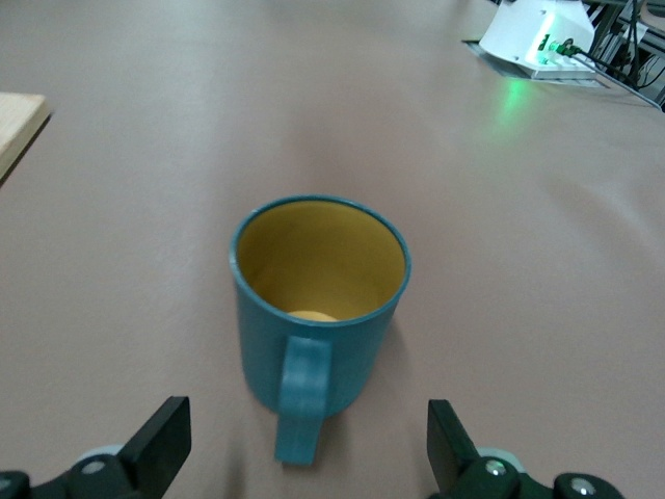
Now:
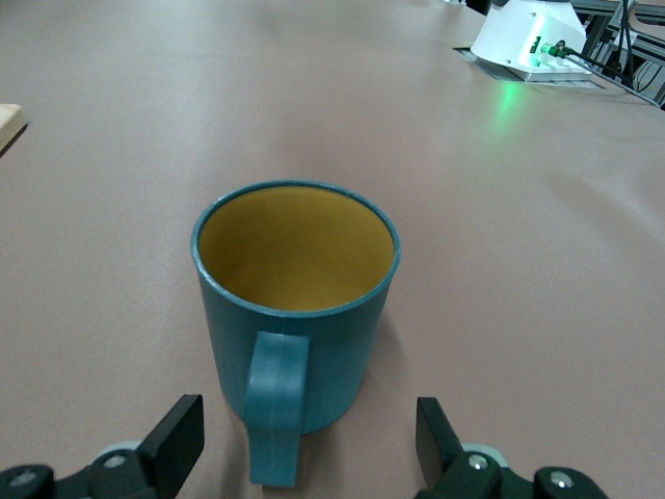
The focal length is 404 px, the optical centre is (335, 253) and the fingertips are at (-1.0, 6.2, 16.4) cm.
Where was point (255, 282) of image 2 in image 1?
[276, 282]
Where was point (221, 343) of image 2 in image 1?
[251, 342]
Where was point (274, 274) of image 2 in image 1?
[293, 276]
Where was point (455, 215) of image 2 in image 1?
[457, 217]
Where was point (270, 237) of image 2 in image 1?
[293, 244]
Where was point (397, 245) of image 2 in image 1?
[408, 261]
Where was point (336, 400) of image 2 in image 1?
[347, 391]
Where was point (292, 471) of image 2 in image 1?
[311, 452]
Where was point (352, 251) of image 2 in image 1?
[366, 259]
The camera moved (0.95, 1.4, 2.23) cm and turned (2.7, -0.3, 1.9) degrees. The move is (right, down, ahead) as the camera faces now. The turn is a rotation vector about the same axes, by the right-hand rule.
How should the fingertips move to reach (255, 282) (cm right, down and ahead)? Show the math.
Match in image 1: (276, 282)
Lens distortion: small
With the camera's turn undone = (276, 282) rotated by (-2.7, 0.3, -1.9) degrees = (279, 303)
Parallax in x = 279 − 255 = 24 px
Pixels from centre = 279 − 335 = -56 px
Depth = (focal length × move right − pixels from centre × move ahead) / parallax = (404 × 0.95 − (-56) × 2.23) / 24 = (383.8 − (-124.88)) / 24 = 508.68 / 24 = 21.2 cm
Right of the camera = (x − centre x) × depth / focal length = (255 − 335) × 21.2 / 404 = -4.2 cm
Down from the camera = (y − centre y) × depth / focal length = (282 − 253) × 21.2 / 404 = 1.5 cm
From the fingertips = (right, down, depth) − fingertips = (-4.2, 1.5, 21.2) − (-1.0, 6.2, 16.4) = (-3.2, -4.7, 4.8) cm
Between the fingers? no
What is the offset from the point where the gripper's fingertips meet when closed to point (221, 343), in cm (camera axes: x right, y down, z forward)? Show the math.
Match in image 1: (251, 342)
Lens distortion: small
With the camera's turn undone = (251, 342) rotated by (-2.7, 0.3, -1.9) degrees = (256, 365)
Parallax in x = 256 − 221 = 35 px
Pixels from centre = 256 − 335 = -79 px
Depth = (focal length × move right − pixels from centre × move ahead) / parallax = (404 × 0.95 − (-79) × 2.23) / 35 = (383.8 − (-176.17)) / 35 = 559.97 / 35 = 16.0 cm
Right of the camera = (x − centre x) × depth / focal length = (221 − 335) × 16.0 / 404 = -4.5 cm
Down from the camera = (y − centre y) × depth / focal length = (343 − 253) × 16.0 / 404 = 3.6 cm
From the fingertips = (right, down, depth) − fingertips = (-4.5, 3.6, 16.0) − (-1.0, 6.2, 16.4) = (-3.5, -2.6, -0.4) cm
Between the fingers? no
